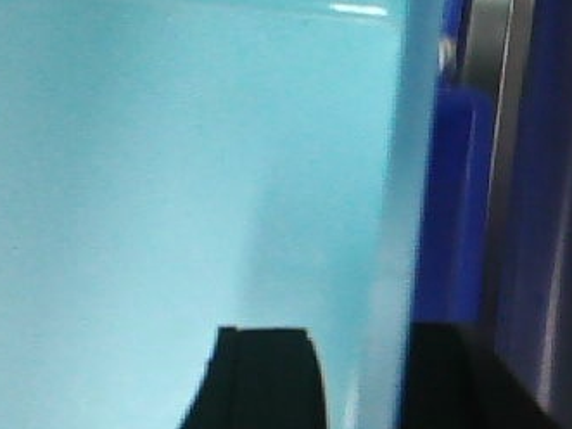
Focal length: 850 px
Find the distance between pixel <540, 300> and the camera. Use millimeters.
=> about 300 millimeters
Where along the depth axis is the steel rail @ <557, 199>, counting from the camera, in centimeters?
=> about 31.4 centimeters
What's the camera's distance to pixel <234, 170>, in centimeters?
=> about 21.2 centimeters
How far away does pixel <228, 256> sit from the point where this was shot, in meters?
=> about 0.209 meters
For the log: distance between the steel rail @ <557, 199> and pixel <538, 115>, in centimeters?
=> about 3.5 centimeters
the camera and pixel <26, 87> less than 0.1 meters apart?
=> no
